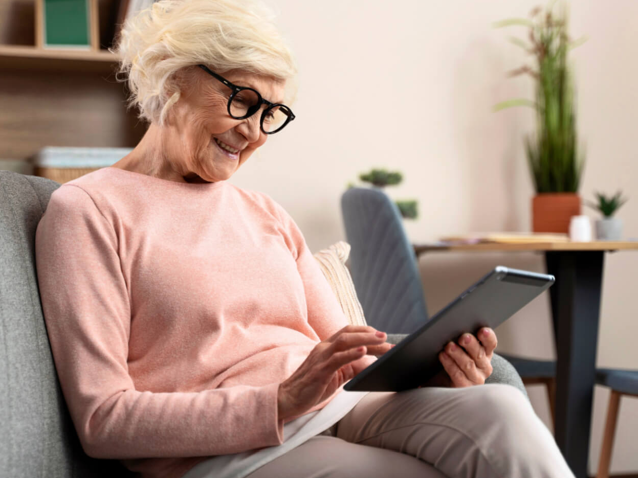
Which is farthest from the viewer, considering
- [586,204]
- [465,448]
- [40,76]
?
[586,204]

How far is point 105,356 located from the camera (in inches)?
38.8

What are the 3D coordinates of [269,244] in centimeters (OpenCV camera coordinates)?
(-8, 1, 128)

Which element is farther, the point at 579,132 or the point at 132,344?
the point at 579,132

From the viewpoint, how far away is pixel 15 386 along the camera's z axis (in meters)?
0.90

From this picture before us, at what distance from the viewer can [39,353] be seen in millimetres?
972

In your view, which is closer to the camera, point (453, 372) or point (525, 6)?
point (453, 372)

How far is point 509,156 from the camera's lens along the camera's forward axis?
280cm

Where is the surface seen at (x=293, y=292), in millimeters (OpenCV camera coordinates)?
(-41, 86, 1233)

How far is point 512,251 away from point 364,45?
89cm

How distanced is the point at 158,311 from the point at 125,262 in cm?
8

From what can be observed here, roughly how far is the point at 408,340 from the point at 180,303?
1.11 ft

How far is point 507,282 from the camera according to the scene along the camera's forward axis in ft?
3.15

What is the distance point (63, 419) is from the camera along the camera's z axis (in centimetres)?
100

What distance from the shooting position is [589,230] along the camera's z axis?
7.93 ft

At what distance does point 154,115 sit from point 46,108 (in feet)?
4.16

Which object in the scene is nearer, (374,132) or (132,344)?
(132,344)

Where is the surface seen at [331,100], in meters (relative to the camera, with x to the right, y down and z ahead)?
(0.04, -0.47, 2.66)

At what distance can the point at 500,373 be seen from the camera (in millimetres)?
1255

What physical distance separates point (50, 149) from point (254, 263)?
112cm

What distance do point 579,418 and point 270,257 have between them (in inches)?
51.4

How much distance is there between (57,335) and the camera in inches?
39.4

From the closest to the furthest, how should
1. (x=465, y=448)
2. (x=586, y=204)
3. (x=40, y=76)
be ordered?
1. (x=465, y=448)
2. (x=40, y=76)
3. (x=586, y=204)
